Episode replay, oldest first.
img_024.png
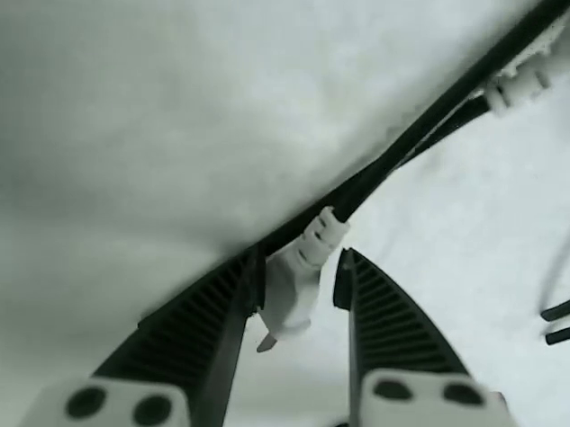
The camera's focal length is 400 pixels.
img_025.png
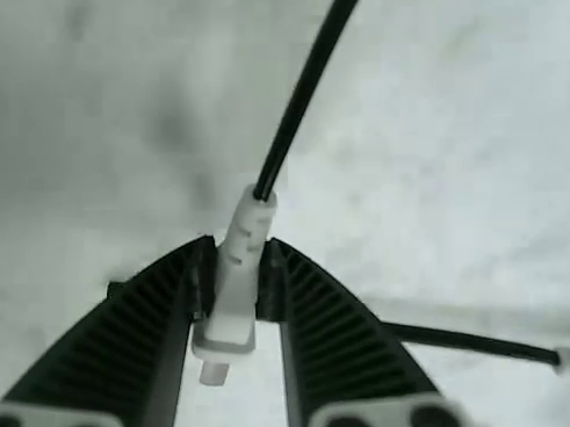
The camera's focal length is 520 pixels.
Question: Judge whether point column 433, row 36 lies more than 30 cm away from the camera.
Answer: No

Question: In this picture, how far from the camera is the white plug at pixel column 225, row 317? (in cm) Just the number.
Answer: 12.7

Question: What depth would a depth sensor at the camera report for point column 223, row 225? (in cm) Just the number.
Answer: 13.9

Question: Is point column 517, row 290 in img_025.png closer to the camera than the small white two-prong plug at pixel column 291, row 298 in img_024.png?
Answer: No

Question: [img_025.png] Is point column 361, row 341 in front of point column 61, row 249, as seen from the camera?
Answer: Yes

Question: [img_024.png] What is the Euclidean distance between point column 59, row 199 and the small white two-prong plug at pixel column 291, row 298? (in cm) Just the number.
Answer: 7.1

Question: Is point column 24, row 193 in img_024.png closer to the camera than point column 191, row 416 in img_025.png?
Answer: Yes

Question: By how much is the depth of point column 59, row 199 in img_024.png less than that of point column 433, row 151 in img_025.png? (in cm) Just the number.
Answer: 2.0

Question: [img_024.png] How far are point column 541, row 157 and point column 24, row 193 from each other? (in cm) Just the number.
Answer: 13.9

